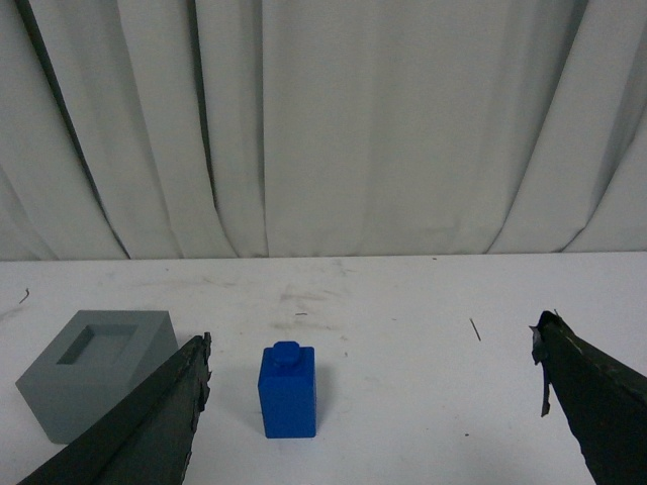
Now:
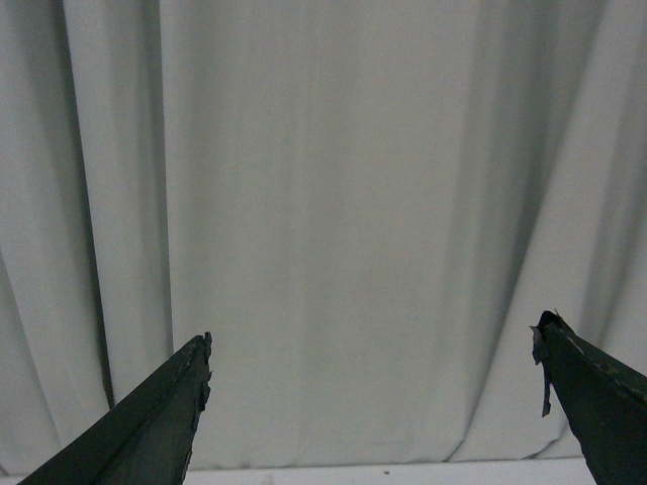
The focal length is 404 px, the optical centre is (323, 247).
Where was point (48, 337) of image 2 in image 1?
[164, 120]
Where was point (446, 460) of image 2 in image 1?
[485, 251]
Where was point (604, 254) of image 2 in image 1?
out of view
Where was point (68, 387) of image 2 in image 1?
[179, 169]
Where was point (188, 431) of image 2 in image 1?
on the gripper
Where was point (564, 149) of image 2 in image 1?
out of view
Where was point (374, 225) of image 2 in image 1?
out of view
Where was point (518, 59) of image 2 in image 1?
out of view
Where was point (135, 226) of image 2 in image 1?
[237, 5]
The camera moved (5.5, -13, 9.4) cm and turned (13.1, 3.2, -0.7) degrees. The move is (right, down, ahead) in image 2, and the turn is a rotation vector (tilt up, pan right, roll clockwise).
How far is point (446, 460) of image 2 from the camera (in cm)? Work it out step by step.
Match in image 1: (485, 251)
Lens distortion: small
Corrected for the turn = (485, 251) rotated by (-13.1, -3.2, 0.7) degrees = (463, 346)
Shift in y = 346 - 460 = -114 px
Pixels from centre = 346 - 247 = 99 px
Depth = (focal length × move down - pixels from centre × move ahead) / shift = (404 × (-13) - 99 × 9.4) / (-114) = (-5252 - 930.6) / (-114) = -6182.6 / (-114) = 54.2 cm
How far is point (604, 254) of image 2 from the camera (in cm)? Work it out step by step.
Match in image 1: out of view, so can't triangulate
Depth by eye ≈ 38.5 cm
